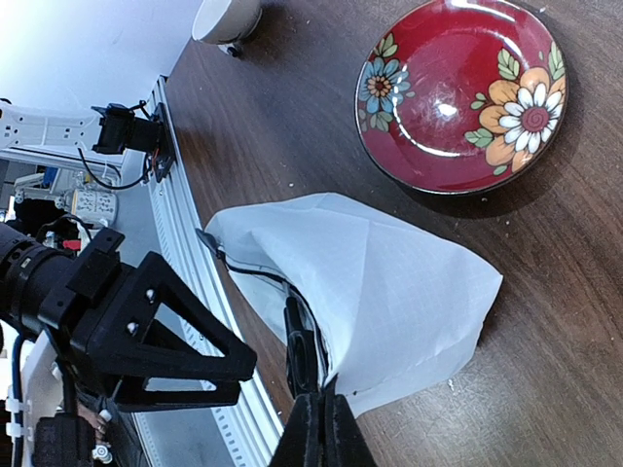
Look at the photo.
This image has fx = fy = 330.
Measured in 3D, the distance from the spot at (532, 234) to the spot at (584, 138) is 7 cm.
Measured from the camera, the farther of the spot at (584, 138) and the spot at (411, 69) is the spot at (411, 69).
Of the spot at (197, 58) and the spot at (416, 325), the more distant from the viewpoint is the spot at (197, 58).
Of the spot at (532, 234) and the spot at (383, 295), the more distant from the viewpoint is the spot at (532, 234).
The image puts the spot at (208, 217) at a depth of 42 cm.
